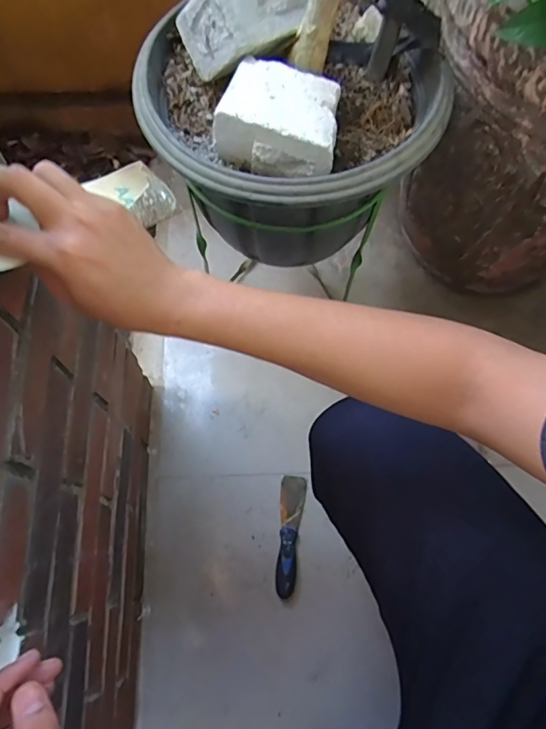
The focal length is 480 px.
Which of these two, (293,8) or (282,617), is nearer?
(293,8)

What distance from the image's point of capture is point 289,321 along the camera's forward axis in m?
0.381

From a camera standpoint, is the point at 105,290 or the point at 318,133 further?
the point at 318,133

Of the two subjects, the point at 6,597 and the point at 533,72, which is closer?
the point at 6,597

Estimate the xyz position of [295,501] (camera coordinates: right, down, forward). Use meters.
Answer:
(0.039, 0.244, 0.859)

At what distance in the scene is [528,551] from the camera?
0.512 m

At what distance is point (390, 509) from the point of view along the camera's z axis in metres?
0.542

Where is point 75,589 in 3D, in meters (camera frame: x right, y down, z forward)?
(-0.217, 0.246, 0.528)

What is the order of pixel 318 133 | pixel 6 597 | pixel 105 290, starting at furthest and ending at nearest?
pixel 318 133 > pixel 6 597 > pixel 105 290

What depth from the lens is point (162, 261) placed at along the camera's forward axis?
376 mm

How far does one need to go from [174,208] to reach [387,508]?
15.30 inches

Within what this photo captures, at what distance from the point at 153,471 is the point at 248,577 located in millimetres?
247

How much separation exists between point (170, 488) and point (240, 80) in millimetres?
640

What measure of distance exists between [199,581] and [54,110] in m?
1.071

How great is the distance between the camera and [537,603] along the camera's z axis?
479 millimetres

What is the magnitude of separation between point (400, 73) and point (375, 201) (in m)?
0.163

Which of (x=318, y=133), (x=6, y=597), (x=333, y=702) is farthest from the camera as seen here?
(x=333, y=702)

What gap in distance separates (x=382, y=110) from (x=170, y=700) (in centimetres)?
90.0

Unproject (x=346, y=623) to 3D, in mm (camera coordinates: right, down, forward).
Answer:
(121, 426, 793)

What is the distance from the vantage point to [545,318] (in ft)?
3.232

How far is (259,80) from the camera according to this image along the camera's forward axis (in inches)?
20.36

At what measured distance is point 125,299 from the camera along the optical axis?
35.4 cm

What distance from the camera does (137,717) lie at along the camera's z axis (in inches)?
28.61
